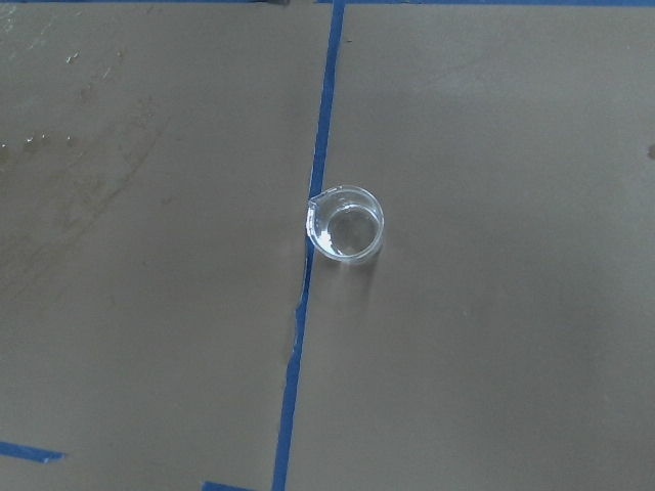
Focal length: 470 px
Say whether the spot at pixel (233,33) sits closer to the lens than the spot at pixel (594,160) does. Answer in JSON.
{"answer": false}
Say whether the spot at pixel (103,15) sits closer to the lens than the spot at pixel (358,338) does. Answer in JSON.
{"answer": false}
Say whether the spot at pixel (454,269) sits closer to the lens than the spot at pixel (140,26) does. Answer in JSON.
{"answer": true}
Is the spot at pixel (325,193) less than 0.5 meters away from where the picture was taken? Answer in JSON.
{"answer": true}
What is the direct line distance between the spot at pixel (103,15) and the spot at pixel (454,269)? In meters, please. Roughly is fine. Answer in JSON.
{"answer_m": 0.38}
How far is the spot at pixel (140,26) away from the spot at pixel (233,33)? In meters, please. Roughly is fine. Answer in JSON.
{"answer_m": 0.09}
